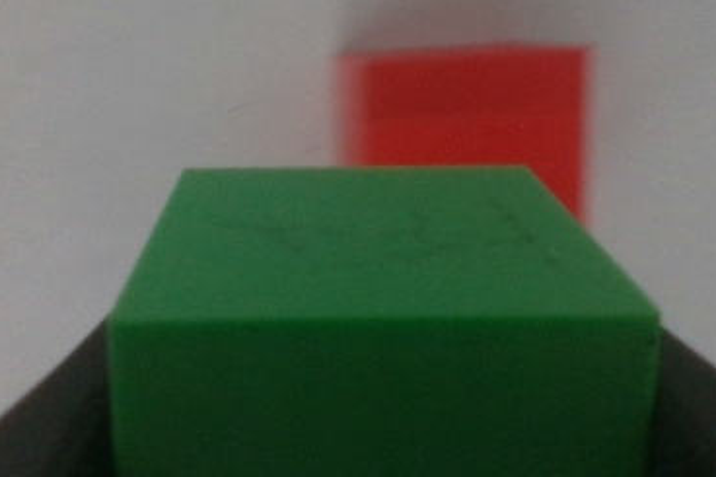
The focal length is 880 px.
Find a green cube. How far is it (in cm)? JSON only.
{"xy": [384, 312], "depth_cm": 9.3}
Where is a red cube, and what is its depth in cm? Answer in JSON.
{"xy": [464, 127], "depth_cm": 21.3}
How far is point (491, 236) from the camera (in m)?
0.118
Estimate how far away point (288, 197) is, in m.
0.128
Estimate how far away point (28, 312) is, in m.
0.233
